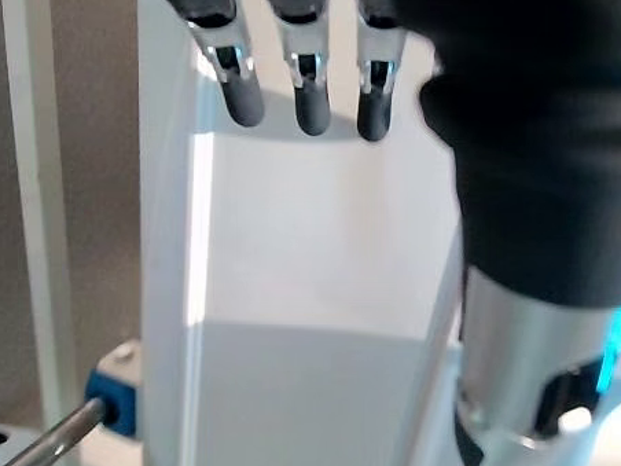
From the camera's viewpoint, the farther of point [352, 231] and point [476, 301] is point [352, 231].
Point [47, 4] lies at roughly thirty-six centimetres from the camera.
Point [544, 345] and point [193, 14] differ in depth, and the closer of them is point [544, 345].
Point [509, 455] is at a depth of seven centimetres.
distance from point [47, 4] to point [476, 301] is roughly forty-one centimetres
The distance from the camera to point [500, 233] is six centimetres.
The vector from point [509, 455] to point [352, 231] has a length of twelve centimetres.
